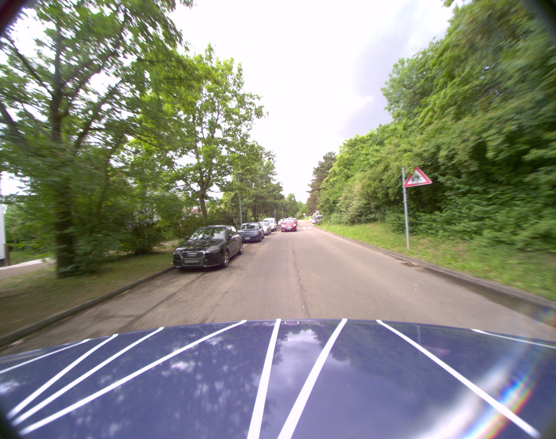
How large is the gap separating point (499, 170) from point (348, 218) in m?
12.3

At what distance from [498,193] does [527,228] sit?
1.40m

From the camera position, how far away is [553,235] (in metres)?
3.77

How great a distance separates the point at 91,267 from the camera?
17.5 feet

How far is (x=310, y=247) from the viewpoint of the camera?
11.1 meters

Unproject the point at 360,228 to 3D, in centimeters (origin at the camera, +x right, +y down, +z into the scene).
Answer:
(638, 52, 1526)

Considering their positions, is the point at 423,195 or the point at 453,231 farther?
the point at 423,195

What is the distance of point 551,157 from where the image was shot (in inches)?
132

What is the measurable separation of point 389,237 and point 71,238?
1203 cm

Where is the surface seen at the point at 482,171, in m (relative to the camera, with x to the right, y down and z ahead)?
(5.52, -1.37, 5.31)

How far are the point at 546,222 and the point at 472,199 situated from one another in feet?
6.15

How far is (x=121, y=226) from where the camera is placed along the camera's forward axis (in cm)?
835

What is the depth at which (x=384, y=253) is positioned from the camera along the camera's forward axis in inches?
318

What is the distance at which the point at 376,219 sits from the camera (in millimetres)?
14955

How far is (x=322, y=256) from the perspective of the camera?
8690 mm

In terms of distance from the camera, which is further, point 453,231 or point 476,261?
point 453,231

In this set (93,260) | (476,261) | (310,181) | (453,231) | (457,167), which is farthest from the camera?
(310,181)

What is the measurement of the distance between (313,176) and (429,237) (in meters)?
43.9

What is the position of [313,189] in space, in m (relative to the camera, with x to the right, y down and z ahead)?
(7.91, -7.40, 45.10)

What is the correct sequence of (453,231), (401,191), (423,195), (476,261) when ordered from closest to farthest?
(476,261)
(453,231)
(423,195)
(401,191)

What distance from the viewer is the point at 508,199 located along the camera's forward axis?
5.01 m

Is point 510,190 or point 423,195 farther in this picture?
point 423,195

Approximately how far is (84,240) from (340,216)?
19.1 meters
